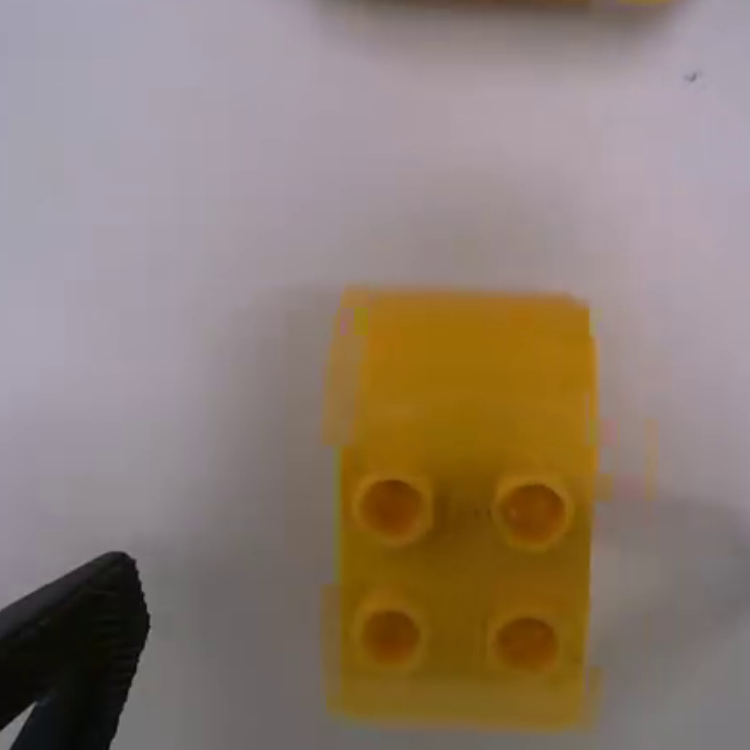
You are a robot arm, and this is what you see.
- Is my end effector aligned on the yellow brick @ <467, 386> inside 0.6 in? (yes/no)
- No
